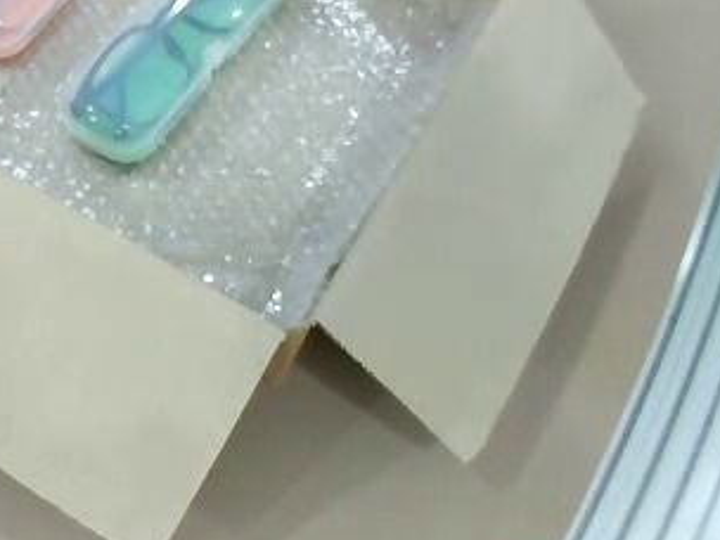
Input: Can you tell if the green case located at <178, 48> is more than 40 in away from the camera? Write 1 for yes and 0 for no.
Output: 0
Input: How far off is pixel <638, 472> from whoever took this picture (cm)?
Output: 61.9 cm
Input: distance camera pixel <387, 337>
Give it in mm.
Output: 357 mm
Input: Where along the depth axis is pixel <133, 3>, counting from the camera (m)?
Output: 0.484 m
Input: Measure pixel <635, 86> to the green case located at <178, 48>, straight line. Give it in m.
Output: 0.264 m
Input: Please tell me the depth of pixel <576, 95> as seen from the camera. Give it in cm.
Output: 44.7 cm
